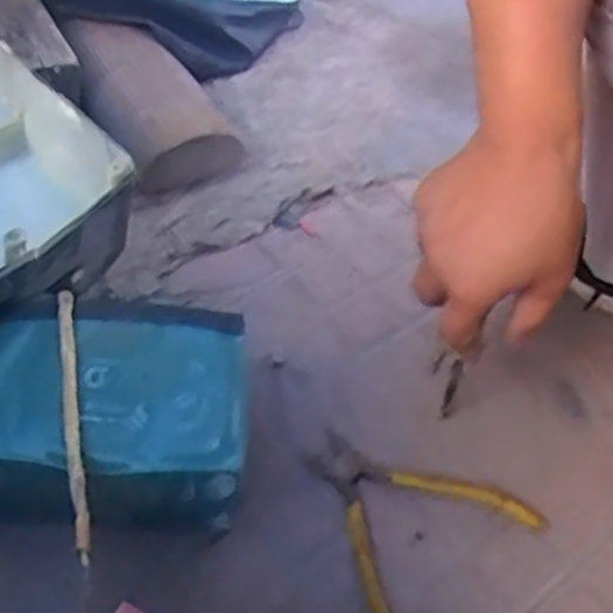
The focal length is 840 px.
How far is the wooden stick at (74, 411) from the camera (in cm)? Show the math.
Edges: (63, 290), (82, 567)
Real span ≈ 14.6 cm
Span in the image = √((82 − 63)² + (567 − 290)²) = 278 px
Distance = focal length × real span ÷ span in the image = 840 × 14.6 ÷ 278 = 44.1 cm
